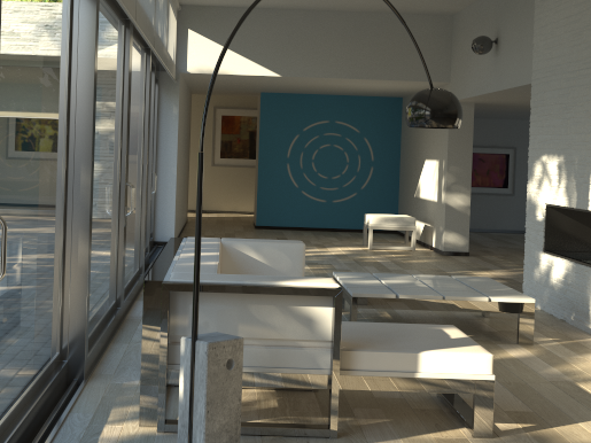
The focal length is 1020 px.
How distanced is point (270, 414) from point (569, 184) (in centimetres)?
410

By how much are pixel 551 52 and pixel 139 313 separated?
4.00 metres

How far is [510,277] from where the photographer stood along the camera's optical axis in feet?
36.0

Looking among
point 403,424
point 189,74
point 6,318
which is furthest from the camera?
point 189,74

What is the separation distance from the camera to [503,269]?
11.8m

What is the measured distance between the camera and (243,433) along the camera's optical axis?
4394mm

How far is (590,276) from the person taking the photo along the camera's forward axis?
24.6ft

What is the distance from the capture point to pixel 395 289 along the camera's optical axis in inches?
279

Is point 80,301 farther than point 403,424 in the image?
Yes

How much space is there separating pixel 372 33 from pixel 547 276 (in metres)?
5.34

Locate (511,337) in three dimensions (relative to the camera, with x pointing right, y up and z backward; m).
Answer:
(1.48, -0.80, -7.18)

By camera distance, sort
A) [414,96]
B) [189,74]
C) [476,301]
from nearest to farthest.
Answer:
1. [414,96]
2. [476,301]
3. [189,74]

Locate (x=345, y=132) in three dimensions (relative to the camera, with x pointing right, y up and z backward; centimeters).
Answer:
(81, 143, -1637)

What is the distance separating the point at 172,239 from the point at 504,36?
17.6 feet

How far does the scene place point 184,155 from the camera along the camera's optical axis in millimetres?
15049

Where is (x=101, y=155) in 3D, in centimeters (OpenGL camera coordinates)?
(-114, 39, -591)

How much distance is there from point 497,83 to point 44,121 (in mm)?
7125

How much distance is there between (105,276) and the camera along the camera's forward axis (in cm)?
635

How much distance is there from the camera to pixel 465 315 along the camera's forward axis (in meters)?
8.14

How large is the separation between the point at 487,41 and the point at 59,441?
769 centimetres

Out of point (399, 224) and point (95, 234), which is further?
point (399, 224)

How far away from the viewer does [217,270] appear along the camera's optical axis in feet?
15.9

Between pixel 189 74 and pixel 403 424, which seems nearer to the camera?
pixel 403 424
